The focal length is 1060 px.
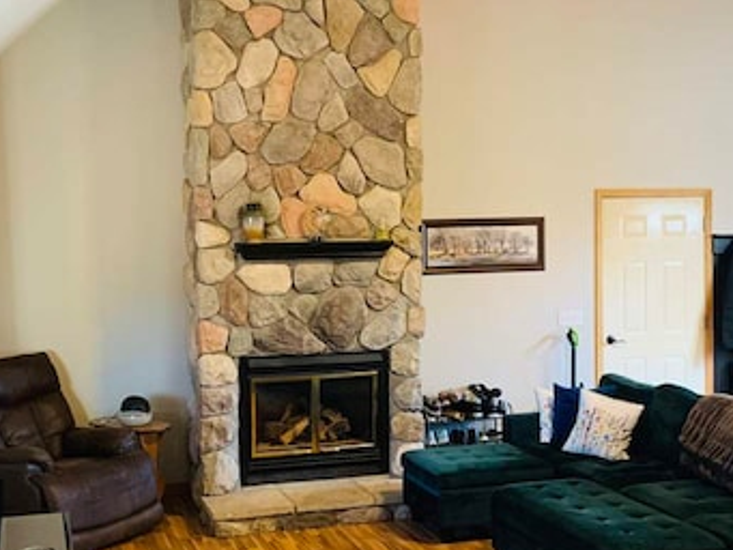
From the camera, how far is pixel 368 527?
610 centimetres

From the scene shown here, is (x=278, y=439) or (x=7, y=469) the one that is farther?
(x=278, y=439)

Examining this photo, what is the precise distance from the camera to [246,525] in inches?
232

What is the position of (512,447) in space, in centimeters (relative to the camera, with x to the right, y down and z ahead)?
(84, 99, 613)

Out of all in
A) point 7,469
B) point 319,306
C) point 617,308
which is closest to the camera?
point 7,469

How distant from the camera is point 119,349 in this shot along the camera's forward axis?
6.67 meters

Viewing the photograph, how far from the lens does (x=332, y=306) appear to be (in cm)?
635

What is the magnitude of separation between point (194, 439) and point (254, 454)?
420 millimetres

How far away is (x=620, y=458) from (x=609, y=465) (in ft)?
0.29

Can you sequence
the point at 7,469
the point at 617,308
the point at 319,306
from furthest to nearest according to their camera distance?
the point at 617,308
the point at 319,306
the point at 7,469

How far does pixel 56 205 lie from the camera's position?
6535 mm

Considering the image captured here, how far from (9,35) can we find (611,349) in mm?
4561

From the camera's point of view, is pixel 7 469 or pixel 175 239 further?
pixel 175 239

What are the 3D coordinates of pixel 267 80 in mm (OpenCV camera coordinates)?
(-580, -1140, 6199)

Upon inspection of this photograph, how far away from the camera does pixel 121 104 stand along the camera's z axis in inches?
260

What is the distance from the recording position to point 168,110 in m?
6.71

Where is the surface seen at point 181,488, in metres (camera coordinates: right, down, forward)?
(-1.19, 1.38, 6.82)

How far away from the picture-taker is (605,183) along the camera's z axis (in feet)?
25.0

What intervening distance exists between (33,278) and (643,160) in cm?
432

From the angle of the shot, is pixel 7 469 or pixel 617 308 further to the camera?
pixel 617 308

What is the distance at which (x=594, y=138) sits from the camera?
24.8ft

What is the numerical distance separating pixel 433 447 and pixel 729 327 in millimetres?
2786

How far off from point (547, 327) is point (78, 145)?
3406 millimetres
